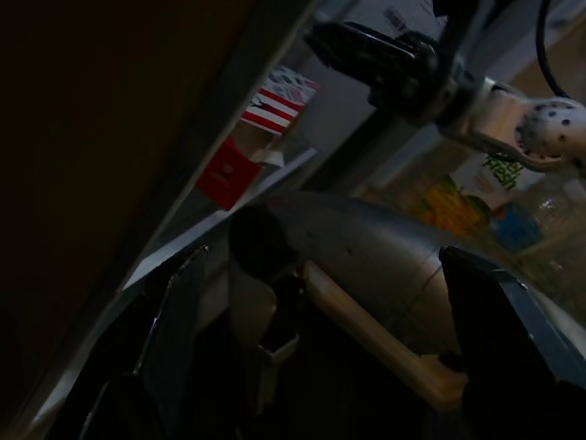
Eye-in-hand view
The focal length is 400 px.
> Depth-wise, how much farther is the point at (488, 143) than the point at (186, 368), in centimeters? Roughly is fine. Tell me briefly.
22 cm more distance.
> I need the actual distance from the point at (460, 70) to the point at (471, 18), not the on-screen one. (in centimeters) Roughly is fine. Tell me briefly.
Around 4 cm, point to point.
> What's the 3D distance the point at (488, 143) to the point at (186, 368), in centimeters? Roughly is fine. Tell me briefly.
About 30 cm.
